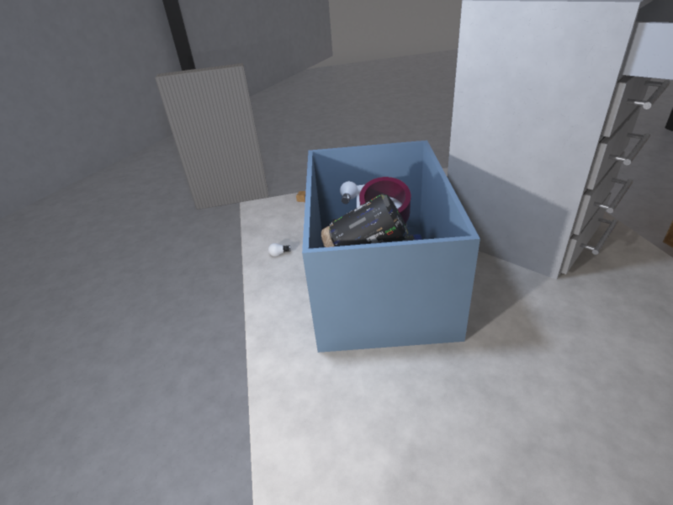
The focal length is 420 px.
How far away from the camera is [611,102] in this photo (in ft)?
2.15

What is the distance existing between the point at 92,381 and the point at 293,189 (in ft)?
4.86

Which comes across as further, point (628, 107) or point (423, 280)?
point (628, 107)

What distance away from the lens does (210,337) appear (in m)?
1.63

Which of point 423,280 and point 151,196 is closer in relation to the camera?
point 423,280

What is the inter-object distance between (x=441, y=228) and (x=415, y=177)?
195 mm

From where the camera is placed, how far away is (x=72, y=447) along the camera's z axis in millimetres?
1303

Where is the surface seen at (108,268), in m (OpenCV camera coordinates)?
(-1.108, 0.080, 2.049)

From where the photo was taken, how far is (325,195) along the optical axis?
0.98 metres

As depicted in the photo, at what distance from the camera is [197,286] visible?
6.190 ft

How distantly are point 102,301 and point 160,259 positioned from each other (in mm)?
330

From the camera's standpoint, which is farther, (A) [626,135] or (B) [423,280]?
(A) [626,135]

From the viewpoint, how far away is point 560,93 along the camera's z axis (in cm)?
68.4

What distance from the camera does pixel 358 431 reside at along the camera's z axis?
0.62 m

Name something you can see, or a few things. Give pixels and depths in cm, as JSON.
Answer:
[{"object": "jar", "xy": [367, 225], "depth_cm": 65.2}, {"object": "bulb", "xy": [348, 192], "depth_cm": 86.3}]

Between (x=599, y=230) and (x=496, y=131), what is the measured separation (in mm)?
403

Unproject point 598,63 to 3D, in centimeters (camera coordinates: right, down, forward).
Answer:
(39.1, -28.2, 63.0)

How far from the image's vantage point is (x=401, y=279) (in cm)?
65.5
